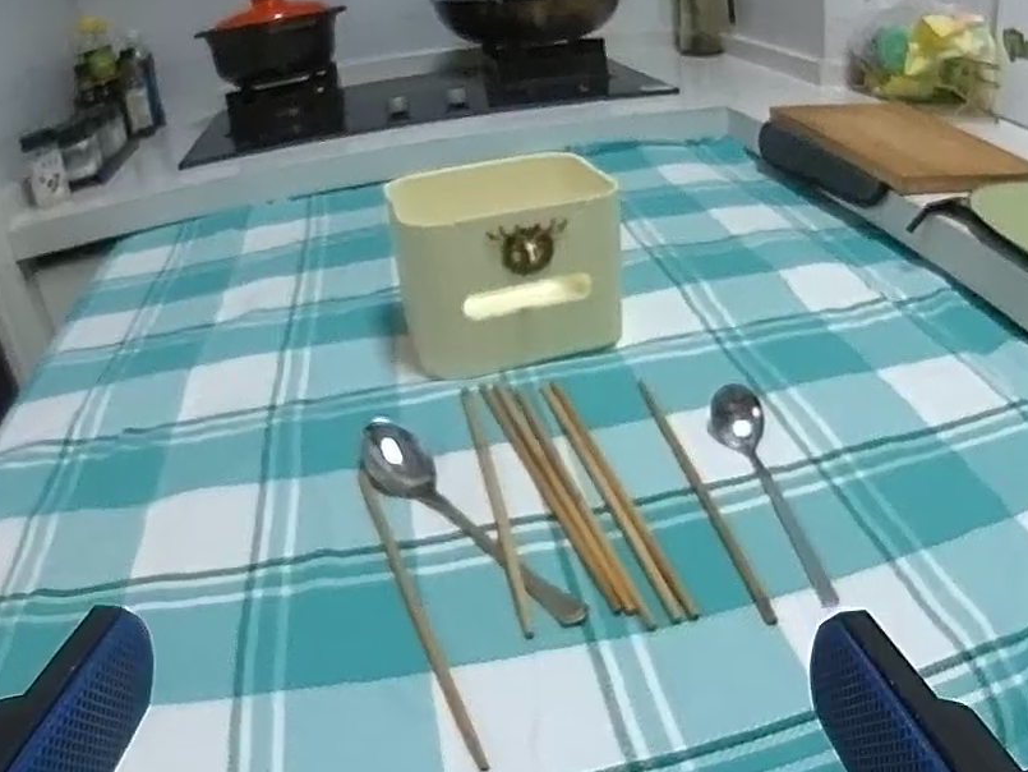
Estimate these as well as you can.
Question: What's the minimum gripper opening that fits around the cream utensil holder box @ (507, 251)?
Options: 9.1 centimeters | 5.0 centimeters | 16.3 centimeters
Answer: 16.3 centimeters

Question: How far is the cream utensil holder box @ (507, 251) from where the picture was taken?
Options: 54.2 centimeters | 29.7 centimeters
Answer: 54.2 centimeters

